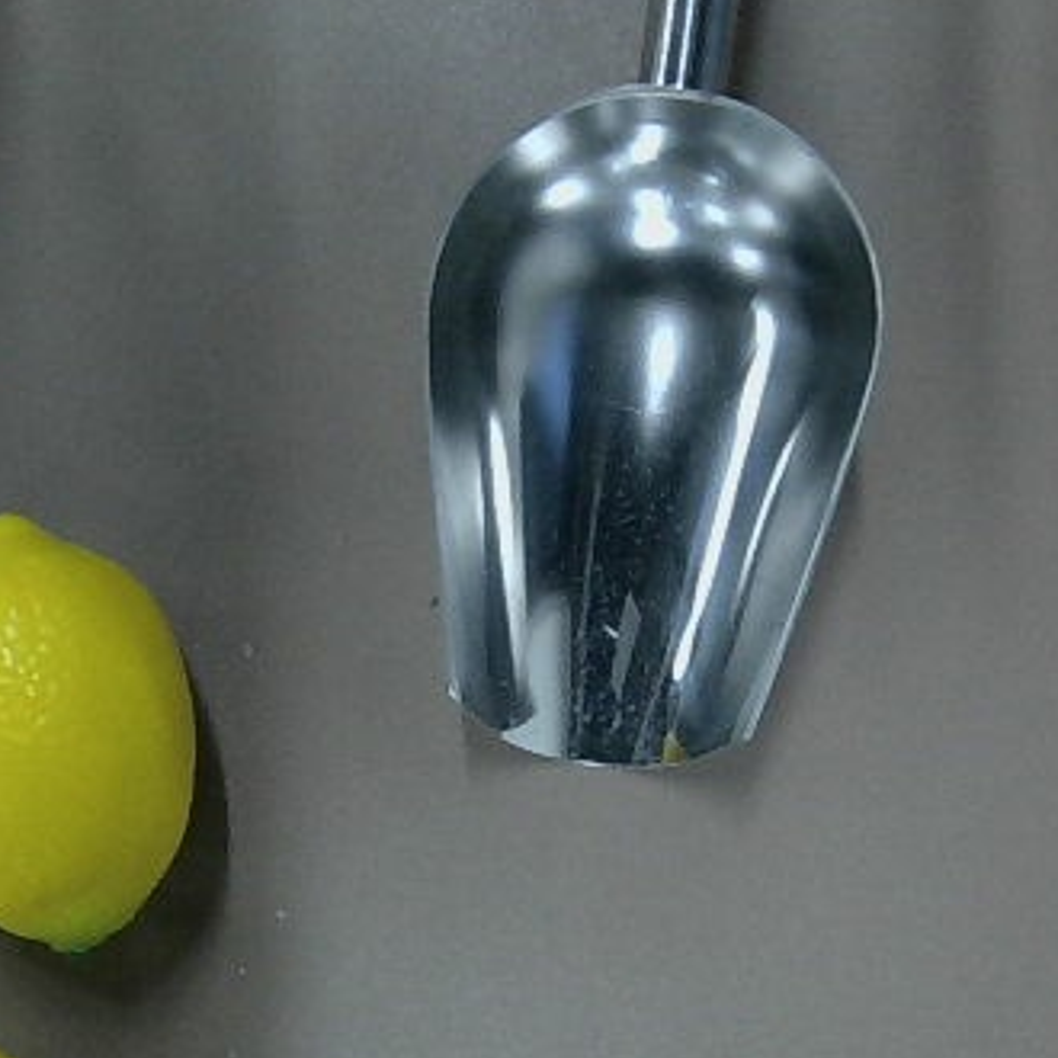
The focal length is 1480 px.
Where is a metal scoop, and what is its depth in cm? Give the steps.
Position in the image: (658, 312)
Opposite edges: (431, 347), (876, 347)
Apparent size = 876 − 431 = 445 px
True size ≈ 9.7 cm
Distance from the camera = focal length × true size ÷ apparent size = 1480 × 9.7 ÷ 445 = 32.3 cm
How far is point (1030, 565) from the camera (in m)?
0.362
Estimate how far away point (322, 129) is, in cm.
35.5
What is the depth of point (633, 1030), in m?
0.364
